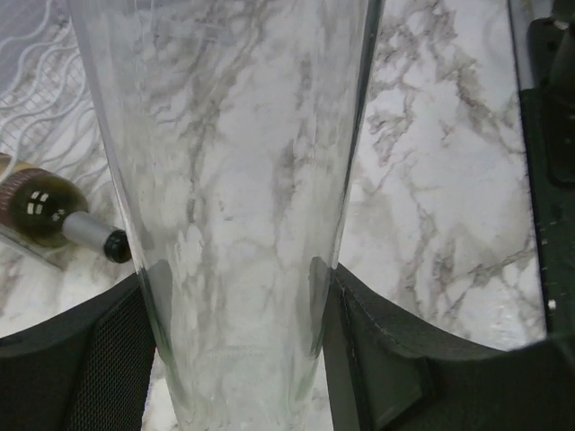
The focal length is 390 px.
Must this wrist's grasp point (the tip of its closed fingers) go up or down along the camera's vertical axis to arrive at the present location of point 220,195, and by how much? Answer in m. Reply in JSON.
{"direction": "up", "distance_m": 0.024}

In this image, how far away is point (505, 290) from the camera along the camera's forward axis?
11.26 inches

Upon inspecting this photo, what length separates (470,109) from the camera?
1.235ft

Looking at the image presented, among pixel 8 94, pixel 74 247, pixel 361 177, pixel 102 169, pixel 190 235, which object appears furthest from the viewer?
pixel 8 94

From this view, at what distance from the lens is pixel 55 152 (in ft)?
1.626

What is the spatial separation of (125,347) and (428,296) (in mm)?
250

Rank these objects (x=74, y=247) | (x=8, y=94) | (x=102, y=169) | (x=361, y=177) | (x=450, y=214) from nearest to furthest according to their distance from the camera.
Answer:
(x=450, y=214)
(x=361, y=177)
(x=74, y=247)
(x=102, y=169)
(x=8, y=94)

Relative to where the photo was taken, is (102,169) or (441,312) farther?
(102,169)

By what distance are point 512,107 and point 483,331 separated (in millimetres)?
212

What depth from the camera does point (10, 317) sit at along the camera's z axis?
371 millimetres

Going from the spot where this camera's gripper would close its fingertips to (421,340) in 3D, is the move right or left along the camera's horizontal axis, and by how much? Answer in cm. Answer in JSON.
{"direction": "right", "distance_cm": 4.3}

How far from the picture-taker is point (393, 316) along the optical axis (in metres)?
0.093

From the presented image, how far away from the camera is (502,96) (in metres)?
0.376

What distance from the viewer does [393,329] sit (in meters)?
0.084

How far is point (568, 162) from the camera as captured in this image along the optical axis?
0.320 metres

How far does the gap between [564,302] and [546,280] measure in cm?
1.7

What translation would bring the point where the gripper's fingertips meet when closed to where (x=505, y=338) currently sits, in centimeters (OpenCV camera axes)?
(16.4, 6.3, 12.1)

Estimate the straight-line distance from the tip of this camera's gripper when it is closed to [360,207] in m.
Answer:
0.216

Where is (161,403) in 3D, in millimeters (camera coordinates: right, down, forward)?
(-99, 147, 295)

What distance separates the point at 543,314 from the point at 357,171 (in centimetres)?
18.1

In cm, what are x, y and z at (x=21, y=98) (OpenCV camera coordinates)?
(-42.9, -18.9, 59.3)

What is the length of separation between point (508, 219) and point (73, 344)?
0.322 meters

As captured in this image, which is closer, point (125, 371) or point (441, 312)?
point (125, 371)

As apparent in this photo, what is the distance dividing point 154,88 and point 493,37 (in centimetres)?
45.7

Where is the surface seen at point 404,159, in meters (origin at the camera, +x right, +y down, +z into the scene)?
(0.106, -0.051, 0.363)

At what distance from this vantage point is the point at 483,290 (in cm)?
28.9

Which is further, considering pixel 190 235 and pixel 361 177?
pixel 361 177
